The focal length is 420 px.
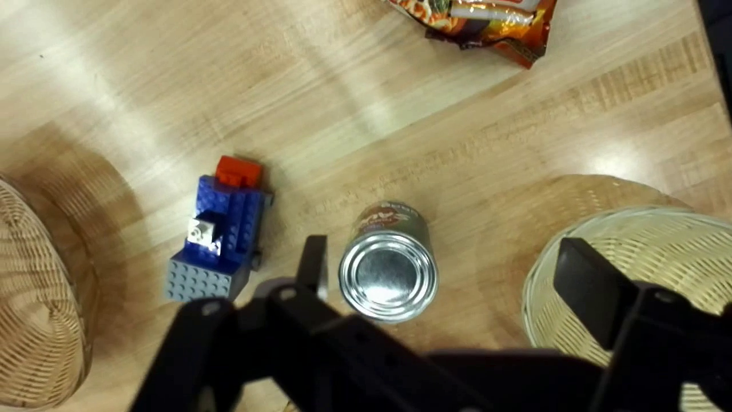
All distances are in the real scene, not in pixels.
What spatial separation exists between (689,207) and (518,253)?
0.424ft

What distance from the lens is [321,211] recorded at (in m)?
0.349

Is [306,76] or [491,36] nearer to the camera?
[491,36]

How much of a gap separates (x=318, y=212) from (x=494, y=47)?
7.16 inches

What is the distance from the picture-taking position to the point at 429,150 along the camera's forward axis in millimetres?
326

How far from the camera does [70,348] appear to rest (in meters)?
0.396

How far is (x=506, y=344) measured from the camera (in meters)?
0.369

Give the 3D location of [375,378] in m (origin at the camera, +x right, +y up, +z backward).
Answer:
(0.002, -0.032, -0.078)

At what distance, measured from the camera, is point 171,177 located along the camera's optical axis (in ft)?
1.158

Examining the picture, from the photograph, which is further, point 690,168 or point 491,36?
point 690,168

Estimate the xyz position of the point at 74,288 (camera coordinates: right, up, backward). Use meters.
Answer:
(-0.229, -0.065, -0.330)

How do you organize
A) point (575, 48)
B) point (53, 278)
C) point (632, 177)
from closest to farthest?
point (575, 48) → point (632, 177) → point (53, 278)

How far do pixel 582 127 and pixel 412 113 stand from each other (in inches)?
4.96

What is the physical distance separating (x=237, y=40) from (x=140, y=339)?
29.3cm

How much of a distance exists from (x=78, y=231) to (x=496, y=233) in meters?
0.365

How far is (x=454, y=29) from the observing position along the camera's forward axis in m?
0.275

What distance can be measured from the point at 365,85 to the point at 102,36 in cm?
20.8

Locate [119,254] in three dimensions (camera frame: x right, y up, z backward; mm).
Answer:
(-223, -43, -379)

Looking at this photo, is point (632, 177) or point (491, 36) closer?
point (491, 36)

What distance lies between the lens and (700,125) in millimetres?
303

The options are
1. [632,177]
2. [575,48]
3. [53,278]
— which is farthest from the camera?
[53,278]

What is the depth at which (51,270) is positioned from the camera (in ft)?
1.258

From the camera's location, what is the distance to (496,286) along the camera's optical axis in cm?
35.4
